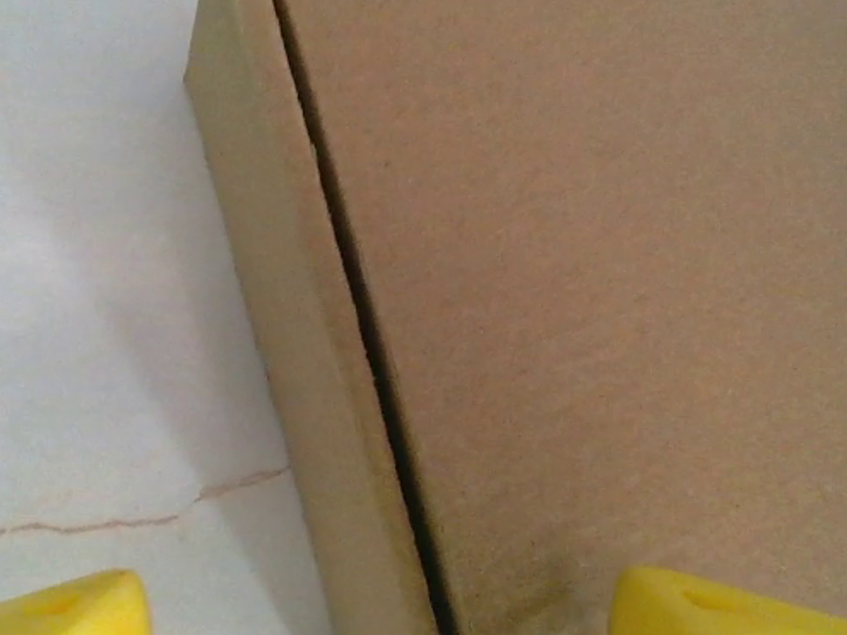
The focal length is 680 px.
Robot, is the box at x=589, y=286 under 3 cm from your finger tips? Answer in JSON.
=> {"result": false}
